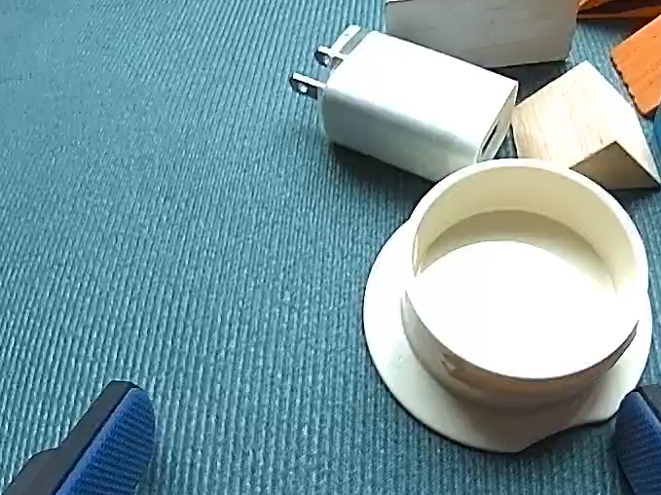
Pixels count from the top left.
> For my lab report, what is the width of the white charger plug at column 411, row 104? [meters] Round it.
0.03 m
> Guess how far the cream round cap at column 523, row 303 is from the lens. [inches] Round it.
5 in
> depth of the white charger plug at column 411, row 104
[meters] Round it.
0.14 m
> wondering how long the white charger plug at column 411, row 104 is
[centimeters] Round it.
5 cm
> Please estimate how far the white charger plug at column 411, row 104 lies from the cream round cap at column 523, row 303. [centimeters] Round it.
6 cm
